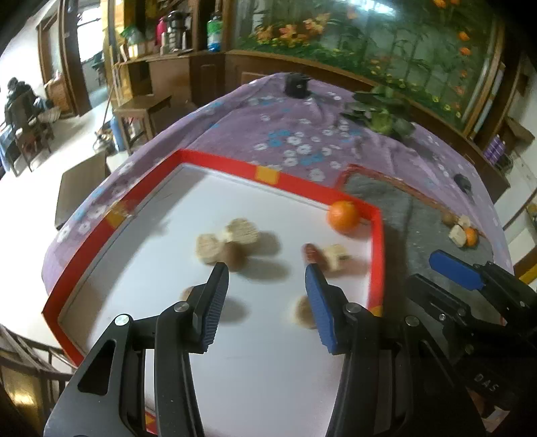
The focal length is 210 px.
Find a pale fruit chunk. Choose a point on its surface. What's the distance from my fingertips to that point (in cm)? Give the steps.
Where the fingertips would meet: at (265, 273), depth: about 13.1 cm
Pale fruit chunk: at (209, 246), depth: about 16.6 cm
Ahead = object depth - fingertip depth = 16.6 - 13.1 = 3.5 cm
Right of the fingertips: about -4.6 cm
Down from the fingertips: about -1.2 cm
Total distance = sqrt(ahead^2 + right^2 + down^2) = sqrt(3.5^2 + (-4.6)^2 + (-1.2)^2) = 5.9 cm
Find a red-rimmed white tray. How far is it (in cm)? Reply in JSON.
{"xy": [267, 376], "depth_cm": 11.9}
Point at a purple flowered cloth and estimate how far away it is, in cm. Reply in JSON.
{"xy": [256, 125], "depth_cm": 35.1}
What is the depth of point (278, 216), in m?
0.217
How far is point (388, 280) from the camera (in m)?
0.185
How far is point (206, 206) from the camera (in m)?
0.217
